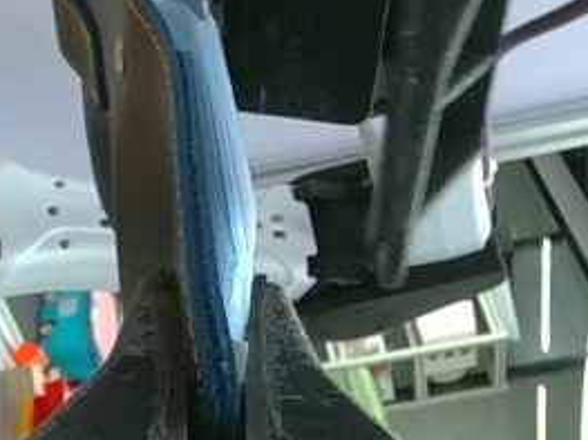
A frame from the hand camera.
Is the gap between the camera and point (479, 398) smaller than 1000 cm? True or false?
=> True
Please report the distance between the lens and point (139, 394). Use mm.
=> The camera is 96 mm from point (139, 394).
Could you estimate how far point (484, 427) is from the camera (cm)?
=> Roughly 446.7 cm from the viewpoint.
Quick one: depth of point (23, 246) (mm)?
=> Point (23, 246) sits about 484 mm away.
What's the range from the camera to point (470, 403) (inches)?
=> It's roughly 177.7 in from the lens.
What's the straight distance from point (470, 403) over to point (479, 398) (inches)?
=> roughly 1.8 in
